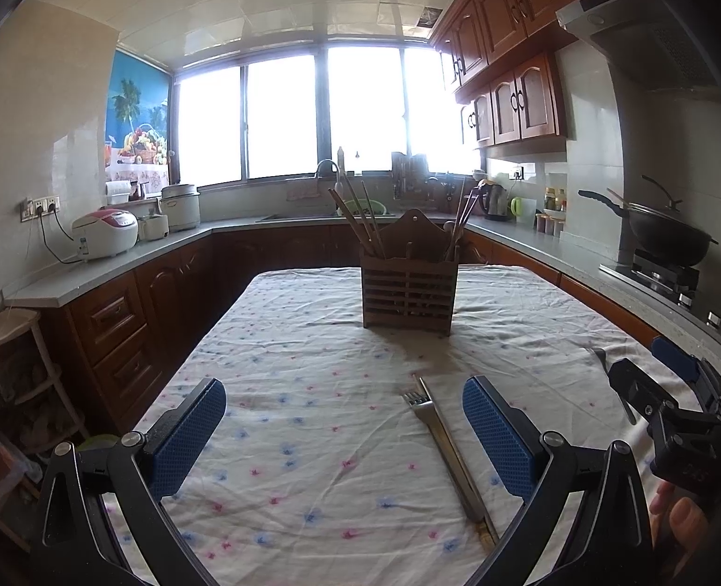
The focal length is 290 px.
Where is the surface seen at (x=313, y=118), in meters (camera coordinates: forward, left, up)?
(1.993, 0.355, 1.401)

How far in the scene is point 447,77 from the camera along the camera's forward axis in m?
1.622

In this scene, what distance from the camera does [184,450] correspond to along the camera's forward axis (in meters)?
0.068

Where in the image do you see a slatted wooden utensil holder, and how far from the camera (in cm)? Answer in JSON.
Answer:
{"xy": [407, 290], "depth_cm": 43.1}

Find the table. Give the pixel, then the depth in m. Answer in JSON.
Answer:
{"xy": [285, 343], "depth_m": 0.417}

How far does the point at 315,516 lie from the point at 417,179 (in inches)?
77.22

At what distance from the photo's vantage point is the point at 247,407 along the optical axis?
28.2 cm

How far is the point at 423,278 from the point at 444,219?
1262 mm

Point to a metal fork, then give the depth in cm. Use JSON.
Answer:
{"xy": [442, 448], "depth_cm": 23.0}

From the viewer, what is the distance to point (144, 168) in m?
1.580

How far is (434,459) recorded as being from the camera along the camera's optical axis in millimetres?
221

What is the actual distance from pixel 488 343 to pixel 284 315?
0.350m

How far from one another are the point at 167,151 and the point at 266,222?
1423 mm

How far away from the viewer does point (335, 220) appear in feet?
5.039

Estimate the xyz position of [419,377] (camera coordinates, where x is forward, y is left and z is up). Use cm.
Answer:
(33.8, -7.3, -10.3)

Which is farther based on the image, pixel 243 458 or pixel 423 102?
pixel 423 102

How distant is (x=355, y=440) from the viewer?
0.247 metres

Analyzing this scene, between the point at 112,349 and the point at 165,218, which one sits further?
the point at 165,218

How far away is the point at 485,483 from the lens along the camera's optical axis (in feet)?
0.617

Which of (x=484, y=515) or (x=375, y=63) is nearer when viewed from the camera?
(x=484, y=515)
